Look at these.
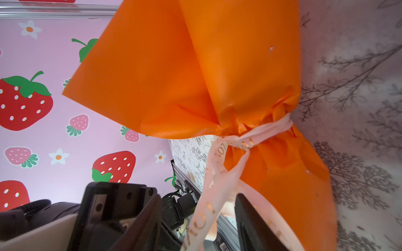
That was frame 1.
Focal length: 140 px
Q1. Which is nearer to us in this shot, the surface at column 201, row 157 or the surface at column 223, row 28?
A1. The surface at column 223, row 28.

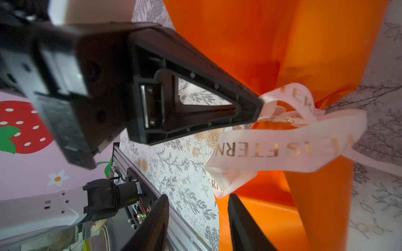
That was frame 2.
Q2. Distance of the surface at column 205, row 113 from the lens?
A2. 10.1 cm.

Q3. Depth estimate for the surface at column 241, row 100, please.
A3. 8.5 cm.

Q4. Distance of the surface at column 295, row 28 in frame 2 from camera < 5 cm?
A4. No.

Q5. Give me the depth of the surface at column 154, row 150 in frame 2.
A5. 40.0 cm.

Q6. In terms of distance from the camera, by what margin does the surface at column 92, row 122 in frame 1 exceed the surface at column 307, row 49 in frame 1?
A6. 52.0 cm.

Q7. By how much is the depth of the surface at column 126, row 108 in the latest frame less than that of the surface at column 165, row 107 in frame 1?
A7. 5.3 cm.

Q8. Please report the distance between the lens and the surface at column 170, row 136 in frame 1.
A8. 13.5 cm.

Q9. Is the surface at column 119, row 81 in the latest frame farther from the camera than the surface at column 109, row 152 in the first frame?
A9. No.

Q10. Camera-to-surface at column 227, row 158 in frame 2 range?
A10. 9.5 cm.

